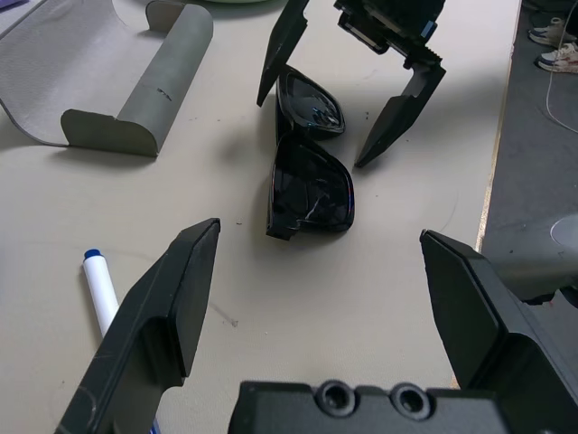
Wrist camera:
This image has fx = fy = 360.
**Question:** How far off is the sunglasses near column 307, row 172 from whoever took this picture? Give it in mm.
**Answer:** The sunglasses near column 307, row 172 sits about 212 millimeters away.

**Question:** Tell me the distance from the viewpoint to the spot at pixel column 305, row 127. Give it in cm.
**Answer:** About 23.2 centimeters.

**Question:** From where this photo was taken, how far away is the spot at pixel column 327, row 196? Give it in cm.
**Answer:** 21.0 centimeters, roughly.

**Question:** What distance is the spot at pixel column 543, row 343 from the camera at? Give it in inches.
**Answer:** 2.9 inches or so.

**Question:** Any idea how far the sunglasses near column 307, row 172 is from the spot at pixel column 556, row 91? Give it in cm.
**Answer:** Approximately 213.6 centimeters.

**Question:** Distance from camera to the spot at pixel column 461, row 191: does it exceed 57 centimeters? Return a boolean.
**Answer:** False

